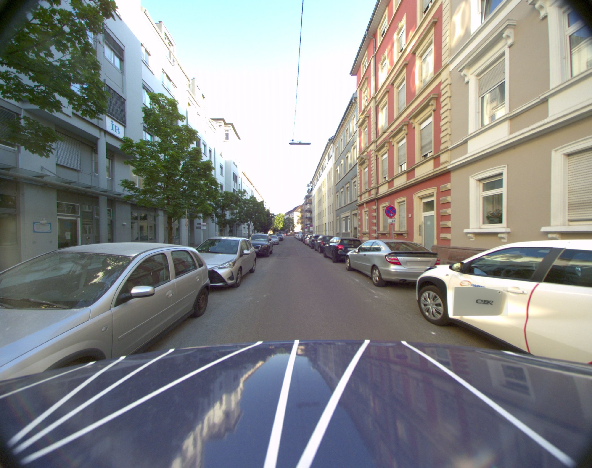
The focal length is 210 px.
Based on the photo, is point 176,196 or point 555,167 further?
point 176,196

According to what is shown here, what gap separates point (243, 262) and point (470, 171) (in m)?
8.99

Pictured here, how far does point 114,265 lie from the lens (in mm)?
2673

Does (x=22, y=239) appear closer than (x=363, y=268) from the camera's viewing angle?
No

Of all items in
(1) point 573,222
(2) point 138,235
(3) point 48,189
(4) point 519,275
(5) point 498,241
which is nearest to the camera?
(4) point 519,275

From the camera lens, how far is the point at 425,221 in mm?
10858

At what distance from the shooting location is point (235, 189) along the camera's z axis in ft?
116

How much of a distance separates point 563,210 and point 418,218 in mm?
5854

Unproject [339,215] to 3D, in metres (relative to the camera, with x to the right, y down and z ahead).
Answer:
(5.77, -2.77, 28.05)

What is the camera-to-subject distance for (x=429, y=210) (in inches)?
438

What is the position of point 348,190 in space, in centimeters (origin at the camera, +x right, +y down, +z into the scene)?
(602, -538, 2424)

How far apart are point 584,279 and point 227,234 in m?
34.2

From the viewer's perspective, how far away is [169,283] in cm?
318

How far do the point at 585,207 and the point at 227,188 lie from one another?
111 ft

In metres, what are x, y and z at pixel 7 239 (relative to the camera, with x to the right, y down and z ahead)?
(-10.44, 0.10, 7.50)

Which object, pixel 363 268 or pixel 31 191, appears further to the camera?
pixel 31 191

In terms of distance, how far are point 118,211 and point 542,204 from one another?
18.1 metres

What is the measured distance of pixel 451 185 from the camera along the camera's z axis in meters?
8.66

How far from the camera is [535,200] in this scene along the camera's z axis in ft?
18.9

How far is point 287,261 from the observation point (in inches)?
504

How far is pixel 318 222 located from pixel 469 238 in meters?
40.9

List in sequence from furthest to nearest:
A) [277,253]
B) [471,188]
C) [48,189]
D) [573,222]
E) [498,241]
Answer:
[277,253], [48,189], [471,188], [498,241], [573,222]

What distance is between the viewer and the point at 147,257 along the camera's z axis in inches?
128
